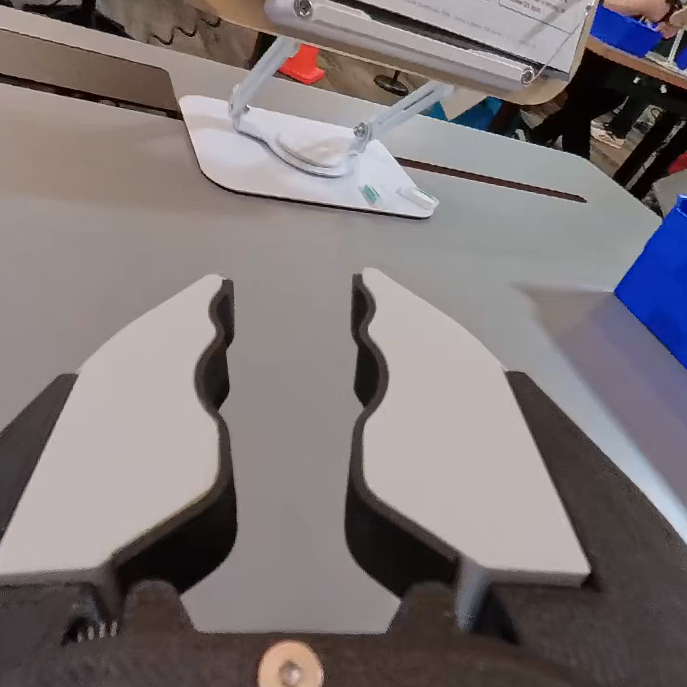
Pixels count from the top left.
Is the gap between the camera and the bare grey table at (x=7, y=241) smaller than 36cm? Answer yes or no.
yes
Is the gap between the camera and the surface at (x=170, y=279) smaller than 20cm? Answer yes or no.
no
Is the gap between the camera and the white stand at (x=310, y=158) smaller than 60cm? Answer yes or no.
yes
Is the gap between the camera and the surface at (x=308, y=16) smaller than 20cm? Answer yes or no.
no
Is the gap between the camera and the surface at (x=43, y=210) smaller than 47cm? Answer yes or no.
yes
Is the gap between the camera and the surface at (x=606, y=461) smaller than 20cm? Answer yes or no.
yes
